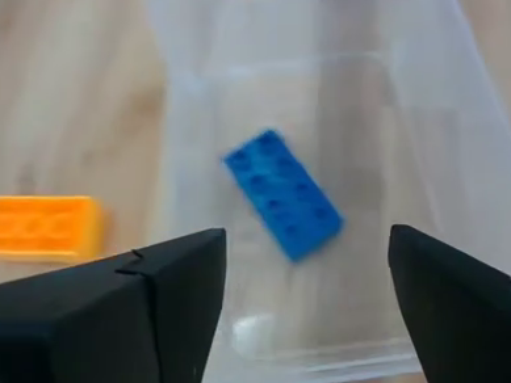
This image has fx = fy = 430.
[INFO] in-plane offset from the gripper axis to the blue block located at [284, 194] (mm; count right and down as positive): [-3, 27]
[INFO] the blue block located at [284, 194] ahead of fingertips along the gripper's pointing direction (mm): 96
